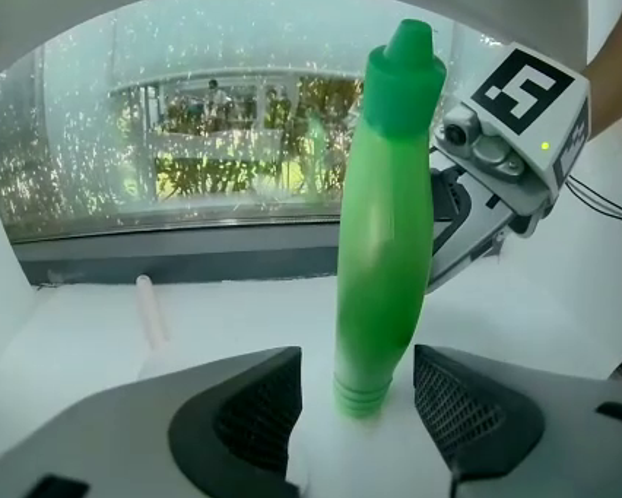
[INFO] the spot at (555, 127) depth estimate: 0.064 m
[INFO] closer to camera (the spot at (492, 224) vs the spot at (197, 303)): the spot at (492, 224)
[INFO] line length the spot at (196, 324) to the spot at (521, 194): 0.332 m
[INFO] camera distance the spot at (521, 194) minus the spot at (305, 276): -0.216 m
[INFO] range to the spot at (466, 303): 0.274 m
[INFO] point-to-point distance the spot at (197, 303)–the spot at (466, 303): 0.378 m
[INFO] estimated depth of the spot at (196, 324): 0.251 m
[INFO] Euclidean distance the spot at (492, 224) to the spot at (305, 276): 0.243 m
